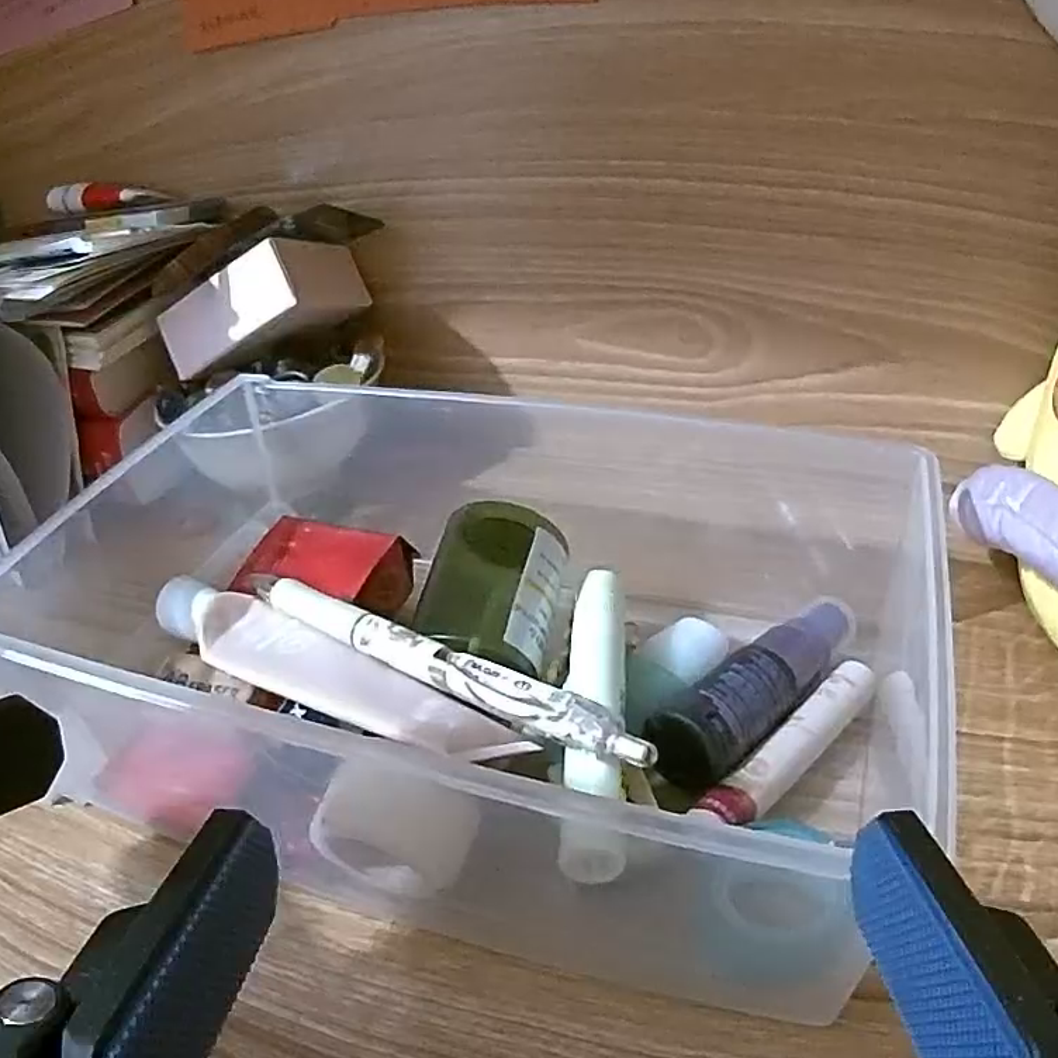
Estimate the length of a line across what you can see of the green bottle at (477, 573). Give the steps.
True size ~ 4.1 cm
Edge pixels: (433, 559), (559, 601)
Apparent size = sqrt((559 - 433)**2 + (601 - 559)**2) = 133 px
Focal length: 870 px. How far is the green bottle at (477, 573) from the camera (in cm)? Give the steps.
Distance from the camera = focal length * true size / apparent size = 870 * 4.1 / 133 = 26.8 cm
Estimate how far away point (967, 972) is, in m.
0.078
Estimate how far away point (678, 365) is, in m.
0.382
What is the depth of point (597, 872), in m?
0.165
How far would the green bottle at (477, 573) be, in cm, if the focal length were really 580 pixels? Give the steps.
Distance from the camera = focal length * true size / apparent size = 580 * 4.1 / 133 = 17.9 cm
